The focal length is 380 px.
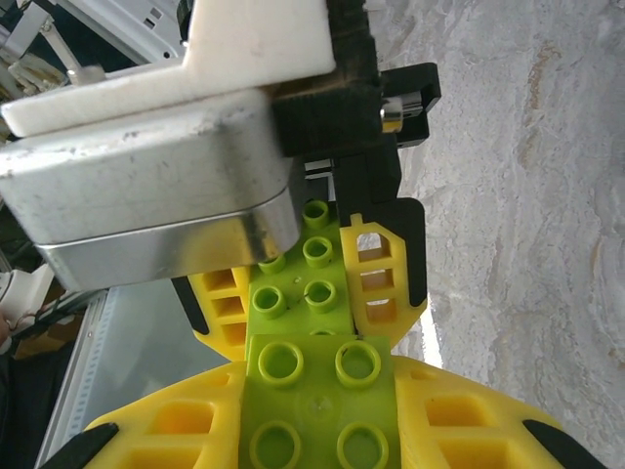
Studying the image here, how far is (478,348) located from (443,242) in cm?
8.5

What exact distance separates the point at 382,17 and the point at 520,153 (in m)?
0.314

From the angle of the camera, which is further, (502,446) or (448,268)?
(448,268)

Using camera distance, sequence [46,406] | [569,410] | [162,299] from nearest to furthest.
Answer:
[569,410] < [162,299] < [46,406]

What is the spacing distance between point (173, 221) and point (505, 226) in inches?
10.66

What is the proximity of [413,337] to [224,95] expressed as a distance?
0.864 ft

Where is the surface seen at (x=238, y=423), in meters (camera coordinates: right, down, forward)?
(-0.014, 0.036, 0.073)

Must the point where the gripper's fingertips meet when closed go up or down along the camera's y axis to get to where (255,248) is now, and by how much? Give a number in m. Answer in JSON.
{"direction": "up", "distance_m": 0.033}

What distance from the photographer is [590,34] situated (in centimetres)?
29.5

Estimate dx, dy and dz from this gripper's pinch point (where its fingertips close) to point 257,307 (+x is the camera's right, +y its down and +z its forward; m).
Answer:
(-0.018, -0.014, 0.020)

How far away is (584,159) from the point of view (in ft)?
0.847

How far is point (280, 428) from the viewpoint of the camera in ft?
0.239

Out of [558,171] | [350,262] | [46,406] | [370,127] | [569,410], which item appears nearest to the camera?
[370,127]

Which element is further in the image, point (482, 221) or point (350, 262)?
point (482, 221)

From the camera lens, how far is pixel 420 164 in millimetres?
350

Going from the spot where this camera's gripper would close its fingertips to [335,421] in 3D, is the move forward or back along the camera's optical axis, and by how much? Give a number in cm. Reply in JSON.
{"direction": "back", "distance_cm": 1.9}

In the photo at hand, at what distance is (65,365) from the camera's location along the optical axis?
0.810 meters

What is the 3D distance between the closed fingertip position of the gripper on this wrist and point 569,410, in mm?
188

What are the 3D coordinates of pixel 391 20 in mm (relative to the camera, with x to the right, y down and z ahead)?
(99, -274, 483)

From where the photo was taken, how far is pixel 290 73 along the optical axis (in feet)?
0.175

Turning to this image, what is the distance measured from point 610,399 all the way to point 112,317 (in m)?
0.666

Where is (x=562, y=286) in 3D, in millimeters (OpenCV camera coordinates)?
(154, 32, 234)

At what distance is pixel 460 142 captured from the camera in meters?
0.331

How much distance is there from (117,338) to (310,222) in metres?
0.585

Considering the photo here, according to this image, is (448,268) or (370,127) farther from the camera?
(448,268)

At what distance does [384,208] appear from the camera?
11.3 cm

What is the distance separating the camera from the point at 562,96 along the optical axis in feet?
0.944
